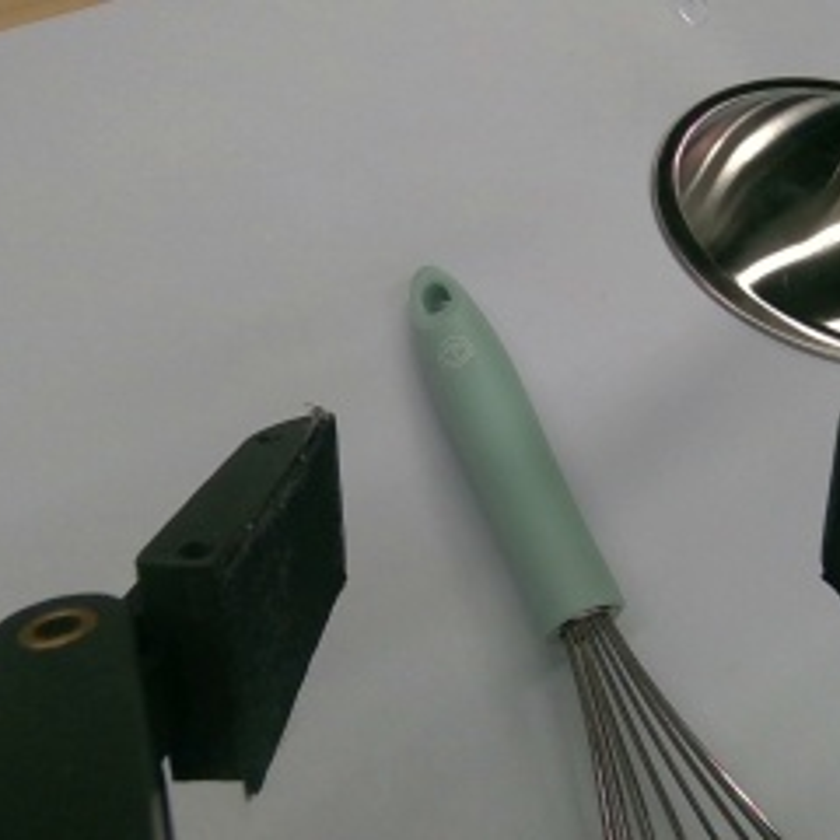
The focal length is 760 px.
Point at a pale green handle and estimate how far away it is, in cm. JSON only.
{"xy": [481, 400], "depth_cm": 20.8}
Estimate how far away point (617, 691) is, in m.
0.18
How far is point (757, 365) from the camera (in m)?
0.25
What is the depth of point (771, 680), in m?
0.20
